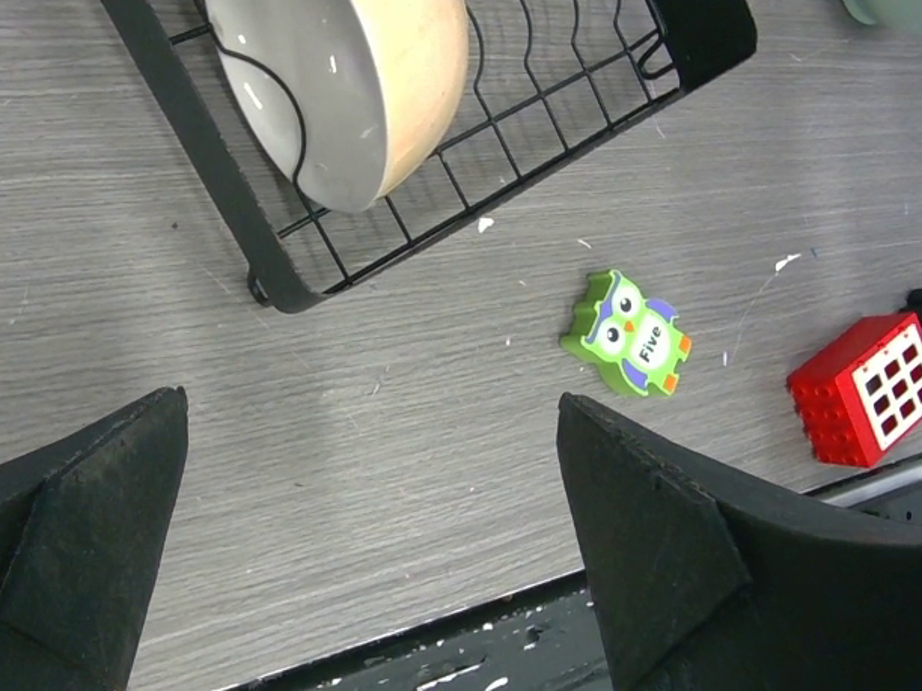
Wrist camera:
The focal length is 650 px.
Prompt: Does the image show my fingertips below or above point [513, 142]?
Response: The fingertips appear below point [513, 142] in the image.

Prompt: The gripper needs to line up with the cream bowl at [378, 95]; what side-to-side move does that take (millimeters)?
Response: Maybe 2 mm to the right.

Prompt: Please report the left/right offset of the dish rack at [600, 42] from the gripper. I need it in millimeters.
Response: About 126 mm to the right.

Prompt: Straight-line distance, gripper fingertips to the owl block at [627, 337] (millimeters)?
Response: That's about 243 mm.

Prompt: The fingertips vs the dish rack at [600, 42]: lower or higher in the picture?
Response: The fingertips are lower in the picture.

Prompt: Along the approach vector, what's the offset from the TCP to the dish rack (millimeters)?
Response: 278 mm or so.

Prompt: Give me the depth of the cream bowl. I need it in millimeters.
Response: Roughly 198 mm.

